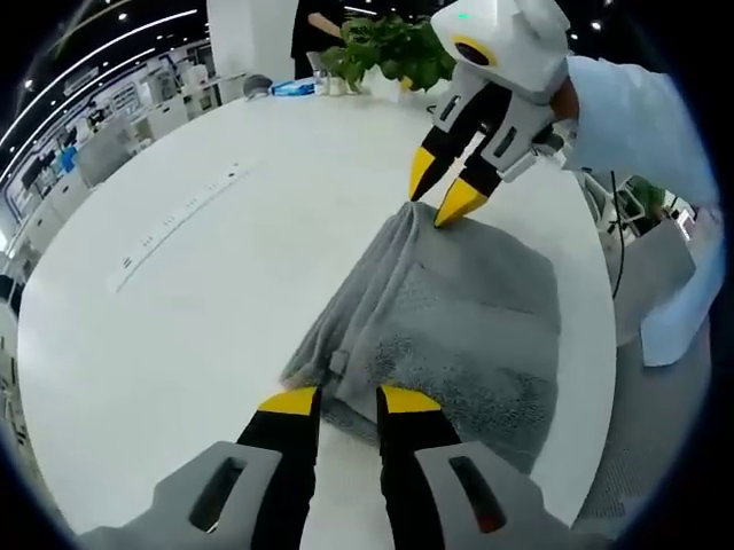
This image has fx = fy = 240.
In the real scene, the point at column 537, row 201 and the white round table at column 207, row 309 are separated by forty-seven centimetres, point to point.
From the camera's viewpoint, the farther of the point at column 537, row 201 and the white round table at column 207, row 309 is the point at column 537, row 201.
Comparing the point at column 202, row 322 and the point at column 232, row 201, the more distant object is the point at column 232, row 201.
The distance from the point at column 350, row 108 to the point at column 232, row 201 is forty-three centimetres.
